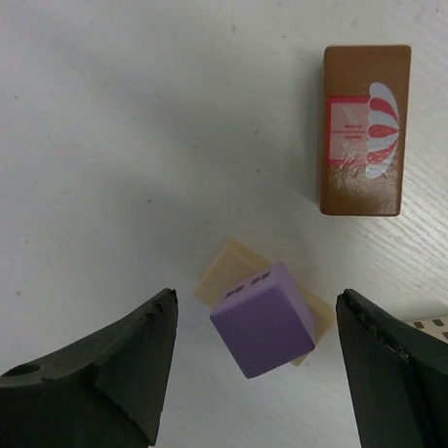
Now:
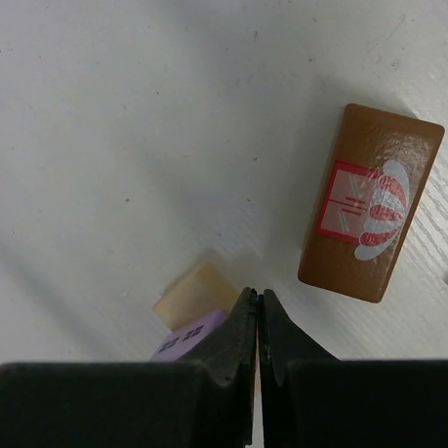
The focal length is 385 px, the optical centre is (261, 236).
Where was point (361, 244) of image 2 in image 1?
[369, 163]
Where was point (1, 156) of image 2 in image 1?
[27, 191]
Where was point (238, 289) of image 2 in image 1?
[265, 256]
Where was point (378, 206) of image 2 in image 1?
[374, 126]
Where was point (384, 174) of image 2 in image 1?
[371, 96]
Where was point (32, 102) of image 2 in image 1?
[50, 134]
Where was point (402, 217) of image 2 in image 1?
[397, 129]
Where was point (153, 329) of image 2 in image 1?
[195, 322]
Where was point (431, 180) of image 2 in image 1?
[412, 110]
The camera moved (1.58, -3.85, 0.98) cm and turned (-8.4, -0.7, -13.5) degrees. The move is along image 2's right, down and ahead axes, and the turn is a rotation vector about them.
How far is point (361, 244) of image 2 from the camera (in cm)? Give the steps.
Same point in image 1: (369, 163)
Lens distortion: small
Corrected for the turn = (369, 163) rotated by (8.4, 0.7, 13.5) degrees = (399, 132)
Disparity in y = 132 − 244 = -112 px
Pixels from centre = 132 − 236 = -104 px
Depth = (focal length × move down − pixels from centre × move ahead) / disparity = (385 × (-3.85) − (-104) × 0.98) / (-112) = (-1482.25 − (-101.92)) / (-112) = -1380.33 / (-112) = 12.3 cm
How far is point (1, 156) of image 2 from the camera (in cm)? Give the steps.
Same point in image 1: (27, 191)
Lens distortion: small
Corrected for the turn = (27, 191) rotated by (8.4, 0.7, 13.5) degrees = (49, 78)
Disparity in y = 78 − 156 = -78 px
Pixels from centre = 78 − 236 = -158 px
Depth = (focal length × move down − pixels from centre × move ahead) / disparity = (385 × (-3.85) − (-158) × 0.98) / (-78) = (-1482.25 − (-154.84)) / (-78) = -1327.41 / (-78) = 17.0 cm
